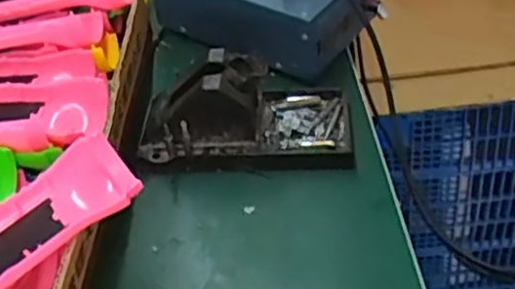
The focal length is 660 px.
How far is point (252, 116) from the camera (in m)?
0.46
